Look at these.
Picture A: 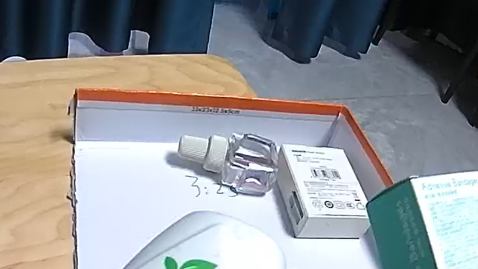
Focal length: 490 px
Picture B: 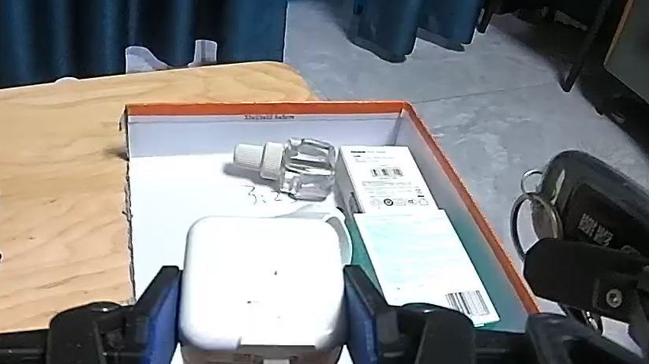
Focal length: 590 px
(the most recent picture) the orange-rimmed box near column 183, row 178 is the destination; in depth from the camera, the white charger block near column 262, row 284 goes farther
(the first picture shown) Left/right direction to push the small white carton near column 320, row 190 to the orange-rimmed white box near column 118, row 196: left.
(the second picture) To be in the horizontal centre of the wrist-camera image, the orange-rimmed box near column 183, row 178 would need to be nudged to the right.
